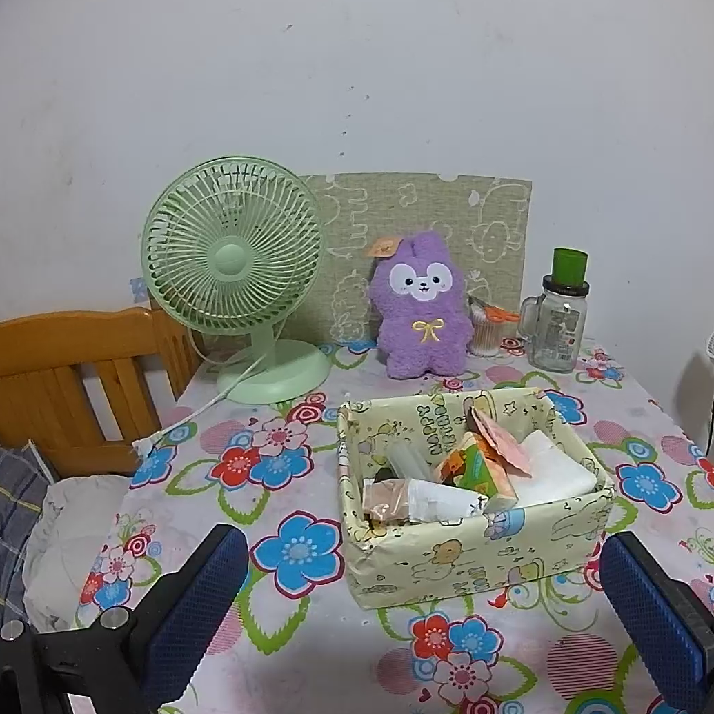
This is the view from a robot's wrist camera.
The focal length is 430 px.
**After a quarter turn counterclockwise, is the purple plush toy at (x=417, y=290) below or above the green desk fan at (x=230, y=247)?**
Above.

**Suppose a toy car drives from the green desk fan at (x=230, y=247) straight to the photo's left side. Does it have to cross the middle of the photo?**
No.

